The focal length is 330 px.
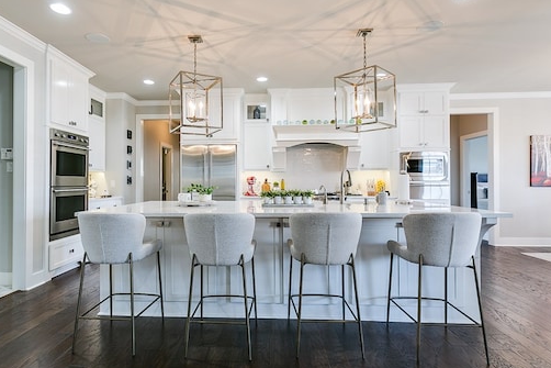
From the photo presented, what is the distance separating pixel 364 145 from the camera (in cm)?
577

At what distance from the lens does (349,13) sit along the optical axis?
300 centimetres

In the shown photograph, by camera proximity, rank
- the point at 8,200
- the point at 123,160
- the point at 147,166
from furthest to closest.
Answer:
the point at 147,166 → the point at 123,160 → the point at 8,200

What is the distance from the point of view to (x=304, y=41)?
3594 millimetres

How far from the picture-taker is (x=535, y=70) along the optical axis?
16.0ft

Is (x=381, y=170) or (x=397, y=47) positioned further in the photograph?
(x=381, y=170)

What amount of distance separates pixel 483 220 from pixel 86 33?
401 cm

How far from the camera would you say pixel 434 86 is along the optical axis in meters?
5.46

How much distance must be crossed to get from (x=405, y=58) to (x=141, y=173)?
4550mm

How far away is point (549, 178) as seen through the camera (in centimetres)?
602

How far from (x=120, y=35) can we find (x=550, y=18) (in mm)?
4194

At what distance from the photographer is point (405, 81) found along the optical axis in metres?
5.27

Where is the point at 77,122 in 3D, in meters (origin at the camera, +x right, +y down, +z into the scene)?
(-2.58, -0.80, 4.05)

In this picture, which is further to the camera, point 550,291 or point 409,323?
point 550,291

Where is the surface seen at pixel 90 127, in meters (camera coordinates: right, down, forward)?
(-2.89, -0.87, 4.87)

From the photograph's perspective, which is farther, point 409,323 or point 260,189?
point 260,189

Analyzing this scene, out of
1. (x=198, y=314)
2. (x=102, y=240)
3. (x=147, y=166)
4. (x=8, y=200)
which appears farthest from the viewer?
(x=147, y=166)

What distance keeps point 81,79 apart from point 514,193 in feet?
23.4

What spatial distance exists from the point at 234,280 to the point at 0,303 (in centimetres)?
222

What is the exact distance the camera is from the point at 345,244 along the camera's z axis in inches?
86.8

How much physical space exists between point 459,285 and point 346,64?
2.94 meters

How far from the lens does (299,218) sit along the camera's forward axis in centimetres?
220

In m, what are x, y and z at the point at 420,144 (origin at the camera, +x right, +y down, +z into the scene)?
(2.32, -0.64, 5.50)
